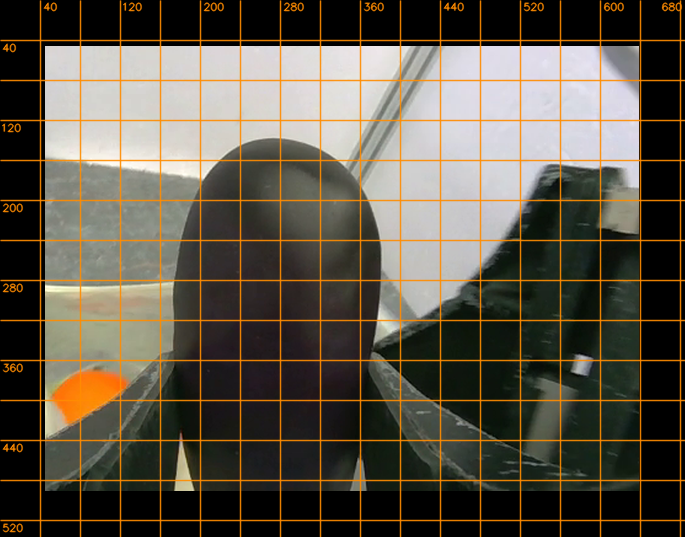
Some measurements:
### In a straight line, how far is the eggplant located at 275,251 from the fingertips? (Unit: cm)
roughly 5.2 cm

